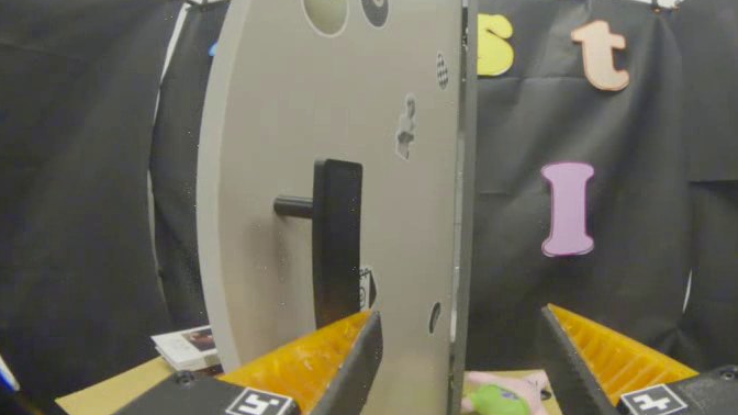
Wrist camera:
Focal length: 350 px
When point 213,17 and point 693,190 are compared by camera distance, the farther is point 213,17.
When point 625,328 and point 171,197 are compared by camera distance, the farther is point 171,197.
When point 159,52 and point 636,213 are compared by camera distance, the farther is point 159,52.
